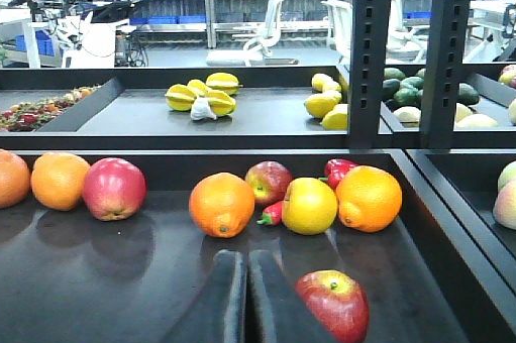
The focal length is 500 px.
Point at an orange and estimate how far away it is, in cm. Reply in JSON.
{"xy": [222, 199], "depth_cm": 68.8}
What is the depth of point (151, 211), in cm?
81.5
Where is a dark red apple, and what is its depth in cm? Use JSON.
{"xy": [330, 293], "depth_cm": 46.5}
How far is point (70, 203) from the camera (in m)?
0.80
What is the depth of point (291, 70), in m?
1.62
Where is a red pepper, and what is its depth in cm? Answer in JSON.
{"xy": [272, 214], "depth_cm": 74.0}
